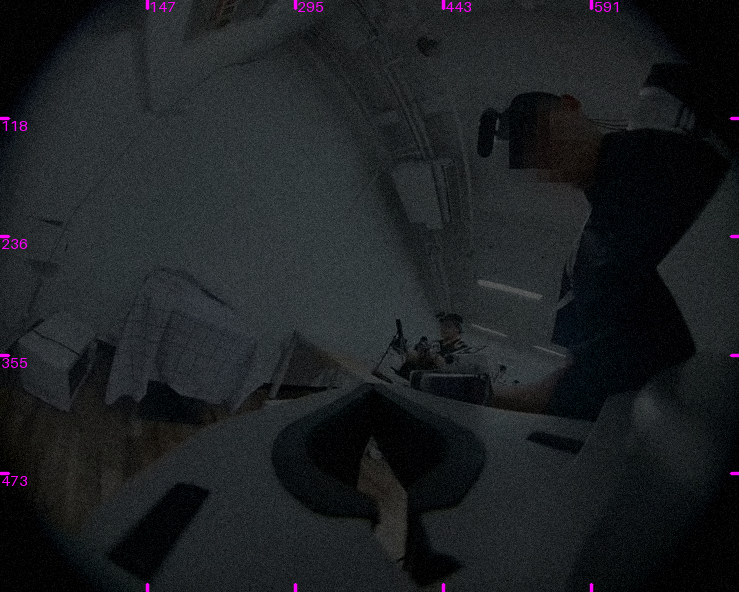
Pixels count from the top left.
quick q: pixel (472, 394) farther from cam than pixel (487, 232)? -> no
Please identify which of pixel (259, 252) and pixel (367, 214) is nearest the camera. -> pixel (259, 252)
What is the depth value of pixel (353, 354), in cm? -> approximately 271 centimetres
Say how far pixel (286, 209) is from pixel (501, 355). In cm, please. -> approximately 743 centimetres
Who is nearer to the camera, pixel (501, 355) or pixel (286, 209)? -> pixel (286, 209)
